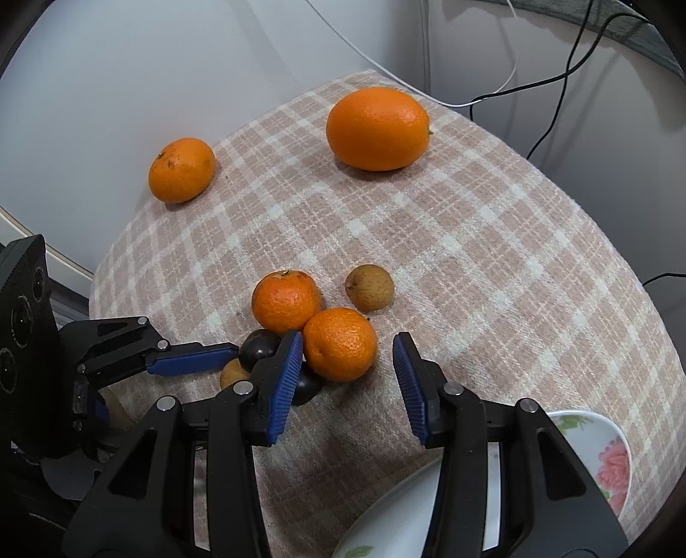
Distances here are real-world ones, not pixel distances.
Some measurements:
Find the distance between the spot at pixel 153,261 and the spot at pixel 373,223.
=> Around 204 mm
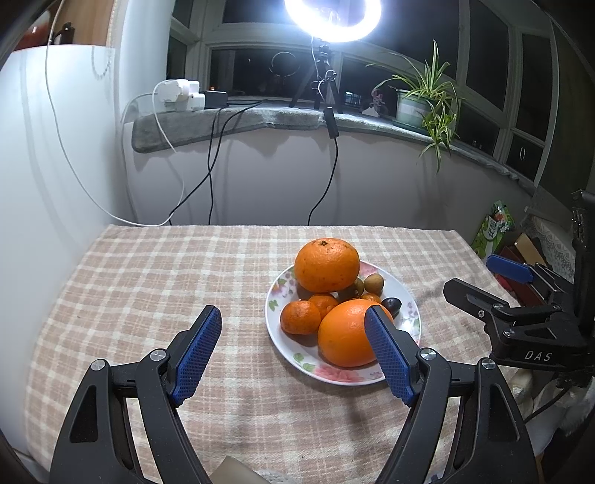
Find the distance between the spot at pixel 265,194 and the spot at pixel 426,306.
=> Around 418 mm
